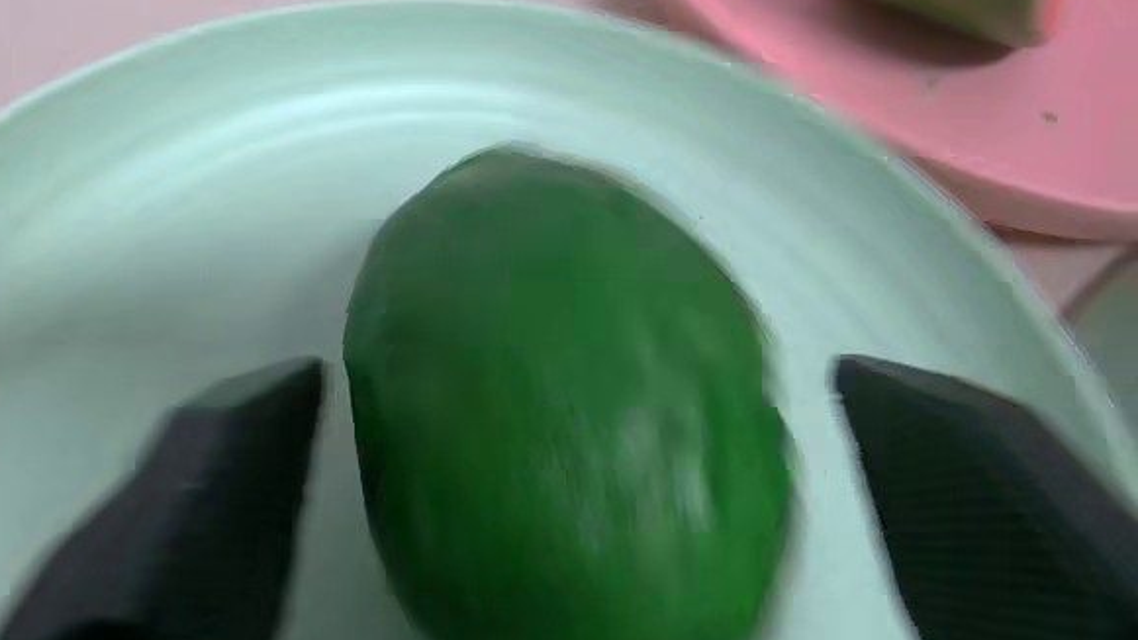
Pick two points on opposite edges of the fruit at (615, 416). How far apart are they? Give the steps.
True size ≈ 5.0 cm
Endpoints: (359, 453), (772, 394)
Size in the image = √((772 - 359)² + (453 - 394)²) = 417 px
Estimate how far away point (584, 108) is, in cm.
17.9
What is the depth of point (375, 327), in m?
0.099
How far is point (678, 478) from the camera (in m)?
0.078
